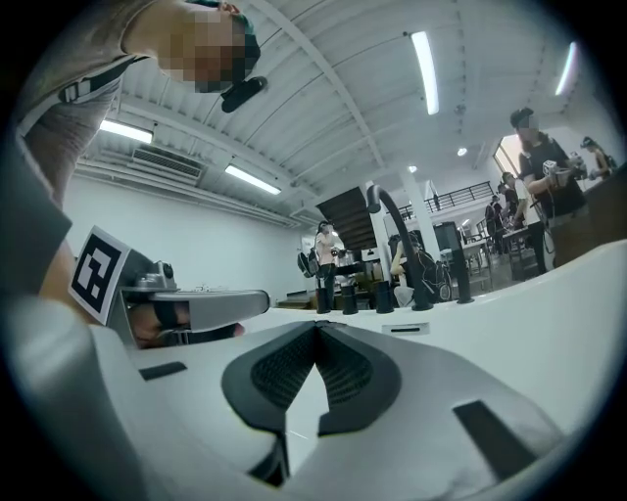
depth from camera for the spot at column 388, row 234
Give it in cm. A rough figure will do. About 401 cm
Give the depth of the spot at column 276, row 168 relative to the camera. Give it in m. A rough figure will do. About 2.51 m
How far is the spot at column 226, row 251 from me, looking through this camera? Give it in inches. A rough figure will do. About 117 in
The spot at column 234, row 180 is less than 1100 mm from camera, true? No
